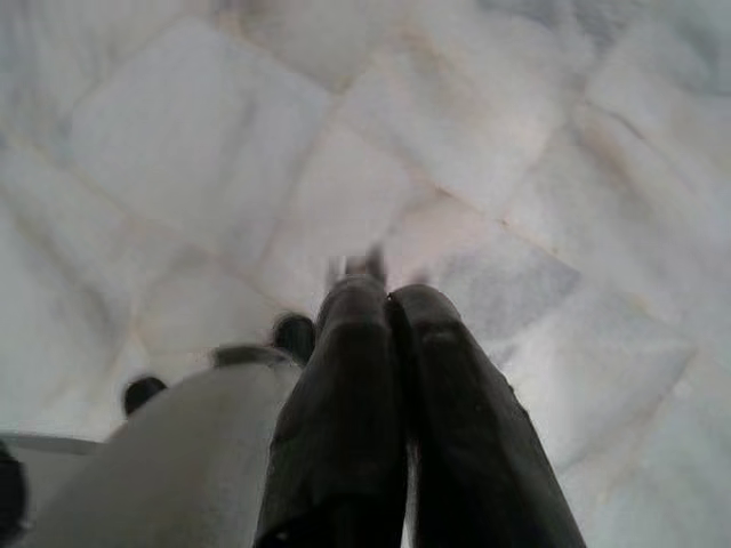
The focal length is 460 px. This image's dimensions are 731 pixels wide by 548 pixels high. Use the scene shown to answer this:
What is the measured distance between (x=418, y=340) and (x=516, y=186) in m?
0.608

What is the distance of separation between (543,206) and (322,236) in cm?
30.5

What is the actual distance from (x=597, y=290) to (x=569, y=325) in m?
0.062

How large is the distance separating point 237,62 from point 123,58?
165 millimetres

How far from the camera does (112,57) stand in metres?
0.656

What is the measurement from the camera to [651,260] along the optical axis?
626 millimetres

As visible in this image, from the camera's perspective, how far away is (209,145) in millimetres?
644

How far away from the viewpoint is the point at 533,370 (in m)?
0.628

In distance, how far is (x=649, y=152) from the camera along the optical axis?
0.626 meters

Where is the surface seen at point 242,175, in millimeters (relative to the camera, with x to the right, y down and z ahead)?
(-171, -134, 641)

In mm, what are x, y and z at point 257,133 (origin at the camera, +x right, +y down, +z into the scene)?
(-151, -193, 642)

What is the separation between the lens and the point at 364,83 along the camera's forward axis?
0.638 m

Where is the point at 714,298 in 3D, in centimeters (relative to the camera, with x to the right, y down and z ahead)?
(47.7, 3.7, 62.4)

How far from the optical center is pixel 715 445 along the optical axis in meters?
0.620

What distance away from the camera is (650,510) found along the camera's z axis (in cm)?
62.1

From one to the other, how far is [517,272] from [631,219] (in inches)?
6.73

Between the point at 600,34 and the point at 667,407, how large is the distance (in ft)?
1.703

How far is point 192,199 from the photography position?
64.2cm
